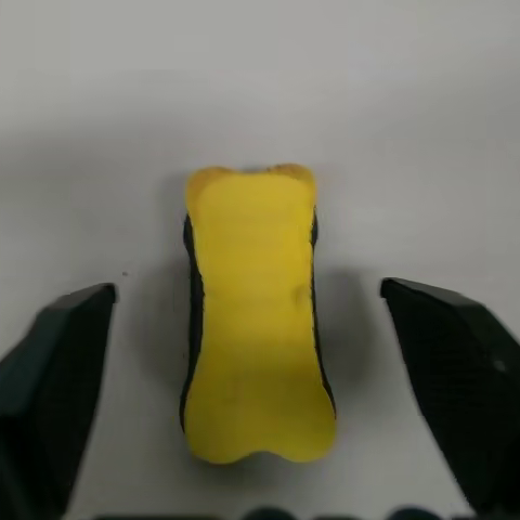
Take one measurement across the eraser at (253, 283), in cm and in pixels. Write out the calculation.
Physical size: about 6.9 cm
Edges: (251, 171), (258, 451)
Apparent size = sqrt((258 - 251)^2 + (451 - 171)^2) = 280 px
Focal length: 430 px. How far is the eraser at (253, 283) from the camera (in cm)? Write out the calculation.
Depth = focal length * physical size / apparent size = 430 * 6.9 / 280 = 10.6 cm
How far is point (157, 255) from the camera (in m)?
0.13
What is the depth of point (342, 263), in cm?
12.1
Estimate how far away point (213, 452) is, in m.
0.10
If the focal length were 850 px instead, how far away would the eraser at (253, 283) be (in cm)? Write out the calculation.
Depth = focal length * physical size / apparent size = 850 * 6.9 / 280 = 20.9 cm
